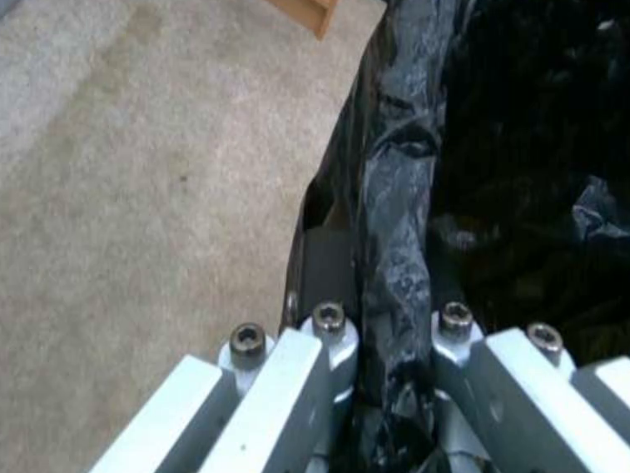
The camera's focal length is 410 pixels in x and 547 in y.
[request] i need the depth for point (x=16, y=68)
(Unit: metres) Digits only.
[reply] 0.525
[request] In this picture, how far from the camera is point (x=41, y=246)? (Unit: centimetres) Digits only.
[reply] 44.6
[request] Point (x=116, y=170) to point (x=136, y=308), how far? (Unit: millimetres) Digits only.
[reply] 150
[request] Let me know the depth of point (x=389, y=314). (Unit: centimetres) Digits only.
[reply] 9.0
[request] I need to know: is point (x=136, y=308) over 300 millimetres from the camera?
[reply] yes
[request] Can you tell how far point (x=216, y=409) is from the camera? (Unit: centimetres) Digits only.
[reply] 8.0
